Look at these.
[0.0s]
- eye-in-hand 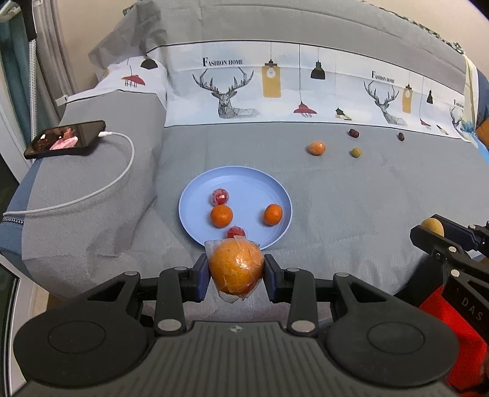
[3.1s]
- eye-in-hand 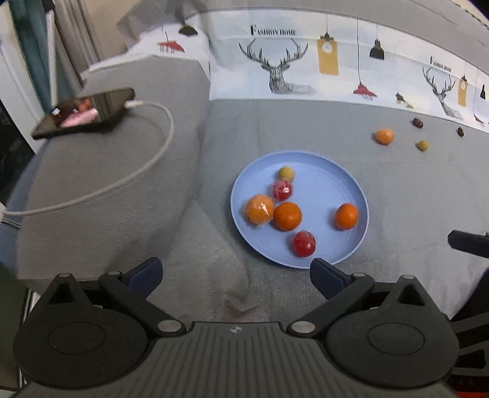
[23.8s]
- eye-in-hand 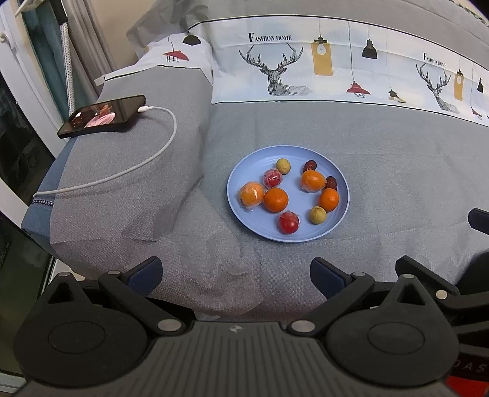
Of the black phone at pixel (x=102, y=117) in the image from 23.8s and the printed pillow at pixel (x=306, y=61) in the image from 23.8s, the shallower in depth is the black phone.
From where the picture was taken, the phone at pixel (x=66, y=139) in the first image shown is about 11 inches away.
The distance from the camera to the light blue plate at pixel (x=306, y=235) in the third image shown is 13 inches.
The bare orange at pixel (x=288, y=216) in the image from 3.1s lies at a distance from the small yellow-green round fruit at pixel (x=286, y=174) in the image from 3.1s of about 3 inches.
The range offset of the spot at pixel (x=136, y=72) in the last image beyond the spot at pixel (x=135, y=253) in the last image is 7 inches.
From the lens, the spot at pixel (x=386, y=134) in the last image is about 17 inches away.
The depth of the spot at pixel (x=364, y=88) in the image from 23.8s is 22 inches.
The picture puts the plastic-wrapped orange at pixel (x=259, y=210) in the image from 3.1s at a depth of 11 inches.
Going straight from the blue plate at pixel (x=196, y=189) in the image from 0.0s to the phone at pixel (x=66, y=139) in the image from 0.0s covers 10 inches.
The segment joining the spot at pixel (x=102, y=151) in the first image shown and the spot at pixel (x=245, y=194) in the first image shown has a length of 11 inches.
